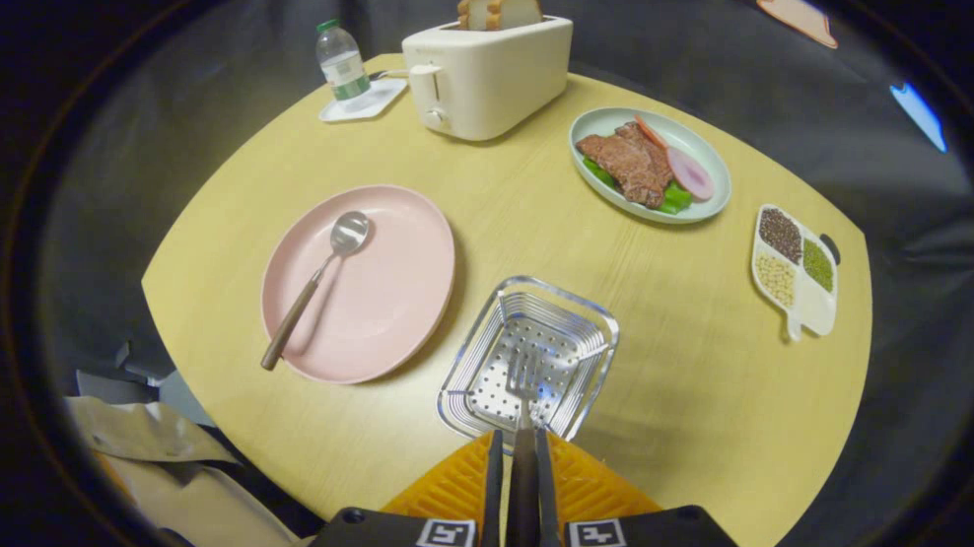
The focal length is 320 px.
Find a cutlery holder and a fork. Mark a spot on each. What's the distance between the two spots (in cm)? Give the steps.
Cutlery holder: pixel (569, 331), depth ≈ 26.4 cm
Fork: pixel (522, 378), depth ≈ 25.7 cm
Offset in the image plane ≈ 5.8 cm
Depth offset = 26.4 - 25.7 = 0.7 cm
Total distance = √(offset in the image plane² + depth offset²) = √(5.8² + 0.7²) = 5.8 cm
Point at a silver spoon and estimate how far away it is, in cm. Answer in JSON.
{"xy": [315, 281], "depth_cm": 26.2}
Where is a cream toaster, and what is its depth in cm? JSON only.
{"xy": [489, 80], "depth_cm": 24.2}
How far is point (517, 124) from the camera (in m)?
0.358
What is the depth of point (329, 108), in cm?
37.2
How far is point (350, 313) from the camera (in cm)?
27.6
